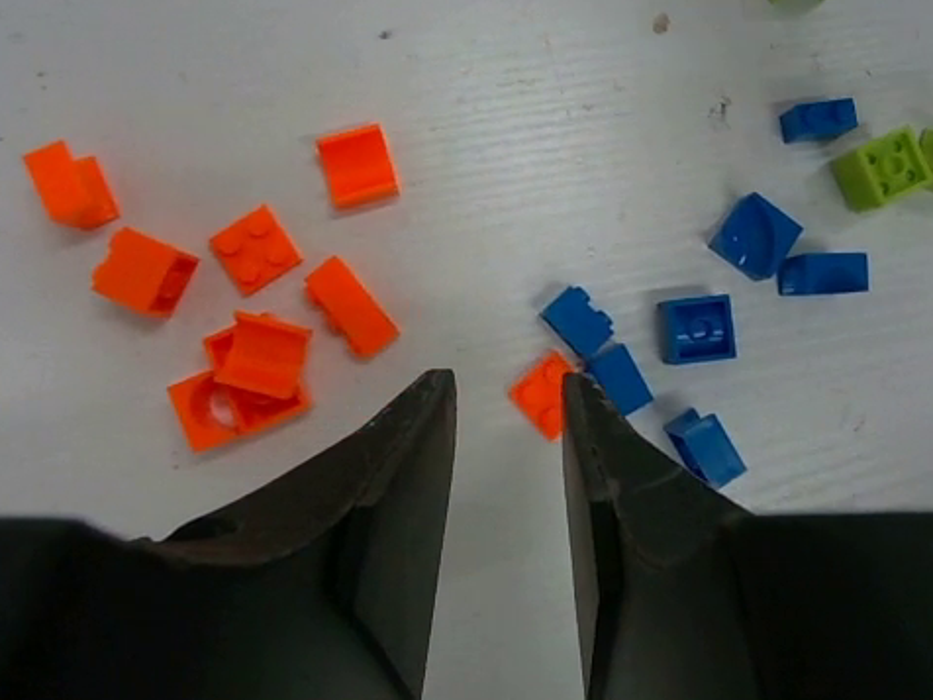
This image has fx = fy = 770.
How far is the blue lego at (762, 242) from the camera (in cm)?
18.4
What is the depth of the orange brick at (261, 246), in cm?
17.9
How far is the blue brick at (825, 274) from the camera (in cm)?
18.4
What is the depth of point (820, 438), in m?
0.197
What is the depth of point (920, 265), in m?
0.203
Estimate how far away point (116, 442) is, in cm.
17.8
